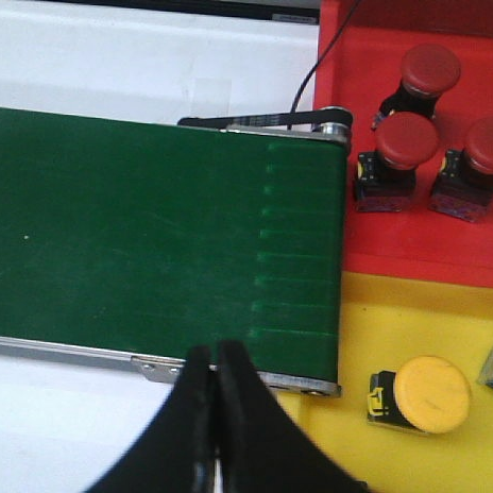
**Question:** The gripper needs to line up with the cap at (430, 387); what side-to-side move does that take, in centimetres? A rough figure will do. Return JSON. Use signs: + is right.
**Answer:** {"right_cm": 11}

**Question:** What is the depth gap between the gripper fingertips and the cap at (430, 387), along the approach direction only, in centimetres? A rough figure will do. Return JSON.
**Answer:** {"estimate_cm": 12}

